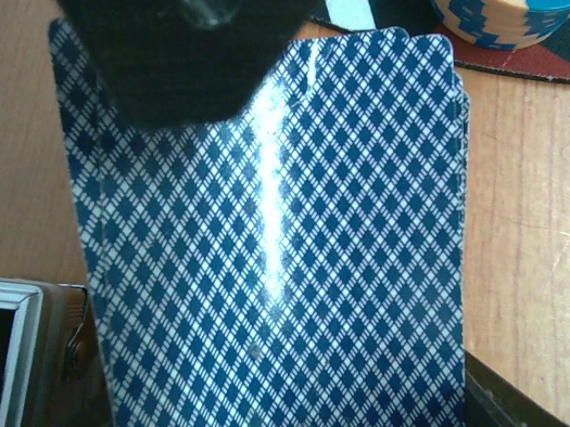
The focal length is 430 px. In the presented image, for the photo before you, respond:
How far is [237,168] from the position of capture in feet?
0.212

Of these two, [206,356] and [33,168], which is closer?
[206,356]

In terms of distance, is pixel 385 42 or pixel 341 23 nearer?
pixel 385 42

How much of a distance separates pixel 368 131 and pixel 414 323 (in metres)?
0.032

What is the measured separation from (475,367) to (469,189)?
0.161 ft

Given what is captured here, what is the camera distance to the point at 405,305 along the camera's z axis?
0.068 meters

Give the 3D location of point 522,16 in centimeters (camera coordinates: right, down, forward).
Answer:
(5.5, -4.5, 9.4)

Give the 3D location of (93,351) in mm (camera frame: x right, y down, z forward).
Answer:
(-44, 32, 99)

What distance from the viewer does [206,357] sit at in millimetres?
66

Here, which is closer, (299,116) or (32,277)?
(299,116)

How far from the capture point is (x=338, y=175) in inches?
2.60

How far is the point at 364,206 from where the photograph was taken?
0.218 ft

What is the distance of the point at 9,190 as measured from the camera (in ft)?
0.384

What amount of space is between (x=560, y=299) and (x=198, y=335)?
8.8cm

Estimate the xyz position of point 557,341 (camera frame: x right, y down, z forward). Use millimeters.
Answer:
(66, 31, 99)

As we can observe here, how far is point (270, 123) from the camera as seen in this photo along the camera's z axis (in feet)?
0.213

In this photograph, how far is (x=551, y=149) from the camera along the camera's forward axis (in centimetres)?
10.7

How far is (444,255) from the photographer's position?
67mm

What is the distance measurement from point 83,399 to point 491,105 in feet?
0.404

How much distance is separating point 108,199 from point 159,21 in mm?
29

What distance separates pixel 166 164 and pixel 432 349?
5.1cm
